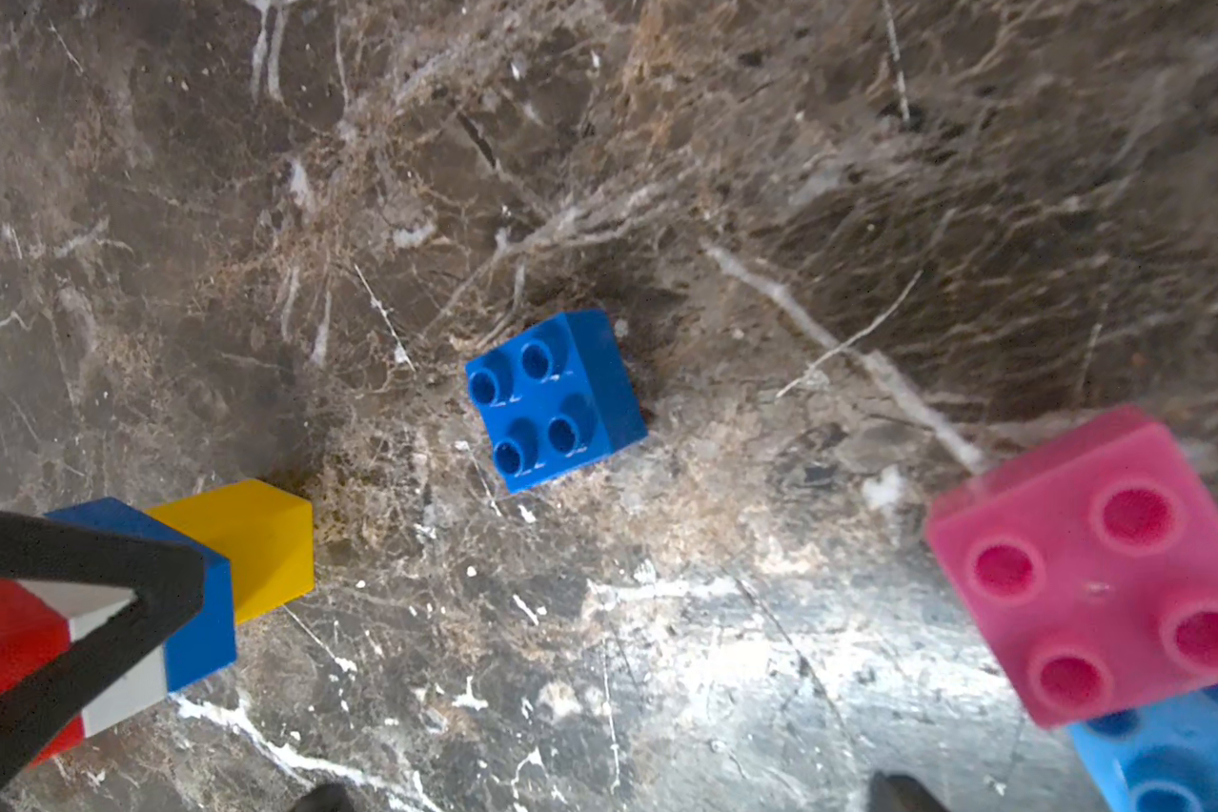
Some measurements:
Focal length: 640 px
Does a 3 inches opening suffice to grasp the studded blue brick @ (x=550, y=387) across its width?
Yep.

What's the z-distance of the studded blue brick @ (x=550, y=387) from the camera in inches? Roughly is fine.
6 inches.

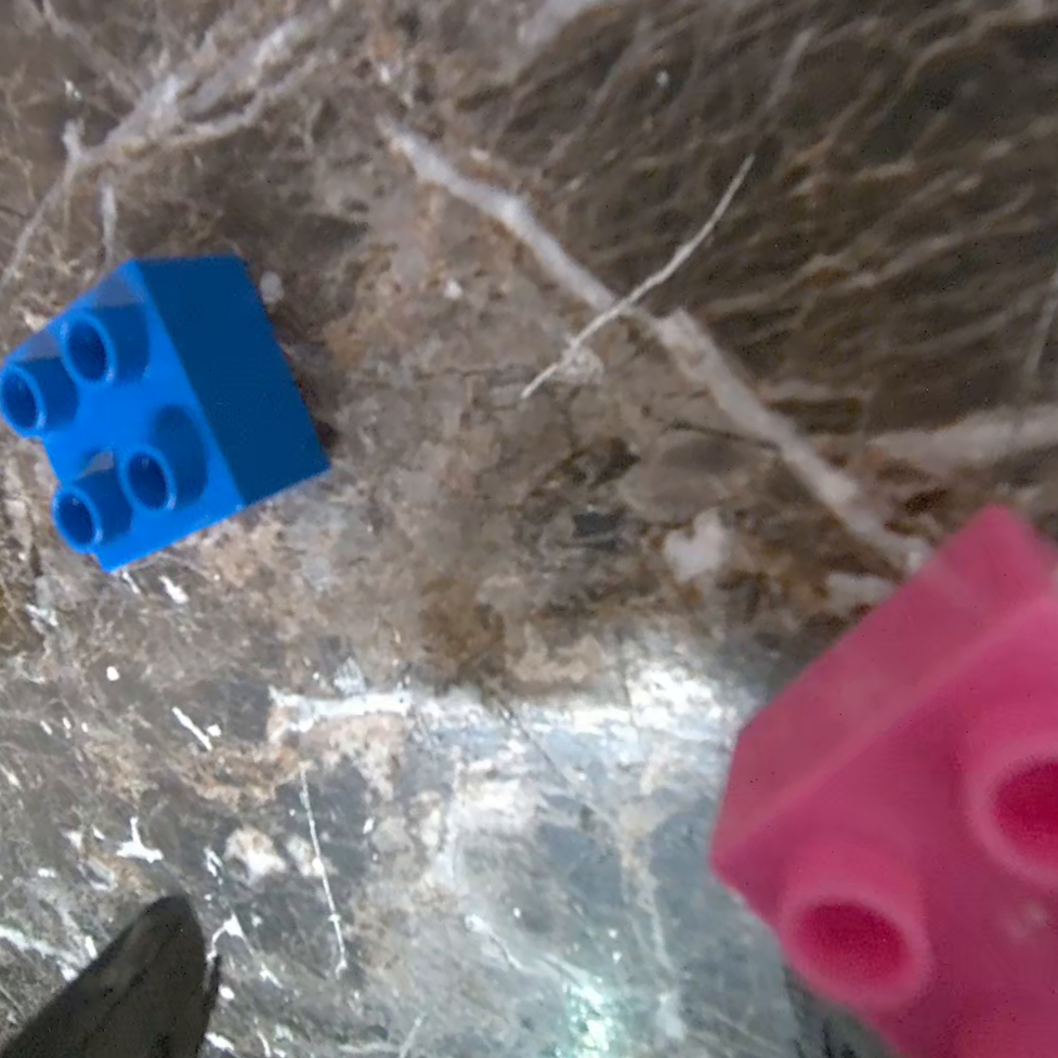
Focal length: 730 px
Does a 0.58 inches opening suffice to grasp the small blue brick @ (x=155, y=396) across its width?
Nope.

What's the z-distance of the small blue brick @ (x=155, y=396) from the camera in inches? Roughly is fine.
4 inches.

